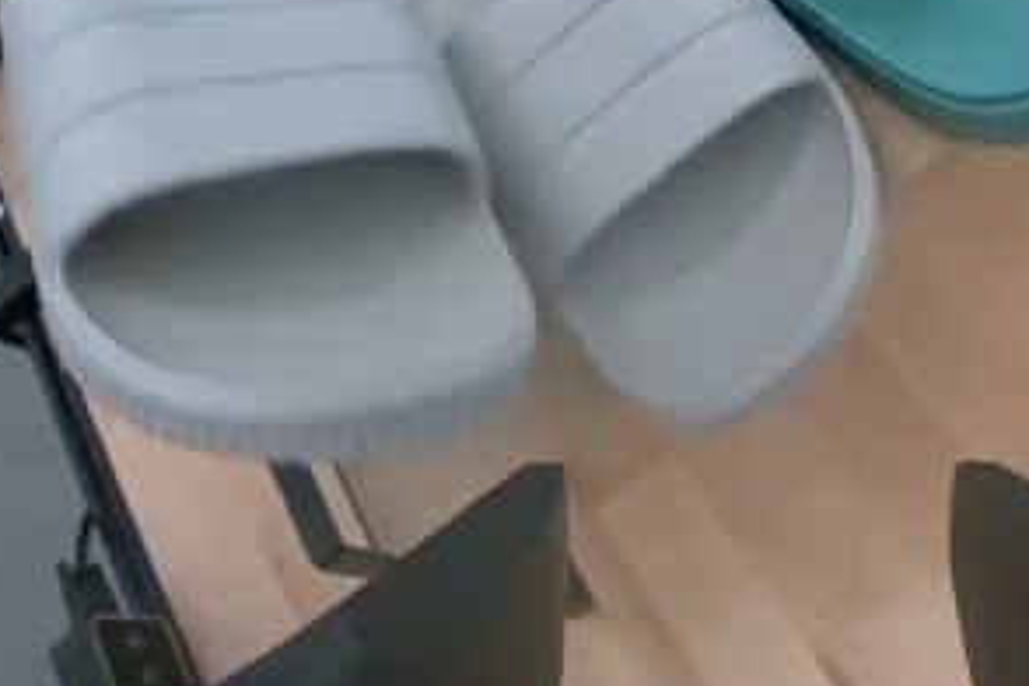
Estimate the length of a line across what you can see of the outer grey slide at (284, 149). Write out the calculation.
True size ≈ 9.8 cm
Edges: (29, 196), (467, 117)
Size in pixels = √((467 - 29)² + (196 - 117)²) = 445 px
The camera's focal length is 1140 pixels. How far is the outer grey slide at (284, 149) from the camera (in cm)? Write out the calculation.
Depth = focal length × true size / size in pixels = 1140 × 9.8 / 445 = 25.1 cm
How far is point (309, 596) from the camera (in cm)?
51.7
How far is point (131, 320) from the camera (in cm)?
24.4
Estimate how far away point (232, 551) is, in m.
0.539
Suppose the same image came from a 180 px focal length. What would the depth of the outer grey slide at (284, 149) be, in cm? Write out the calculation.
Depth = focal length × true size / size in pixels = 180 × 9.8 / 445 = 4.0 cm
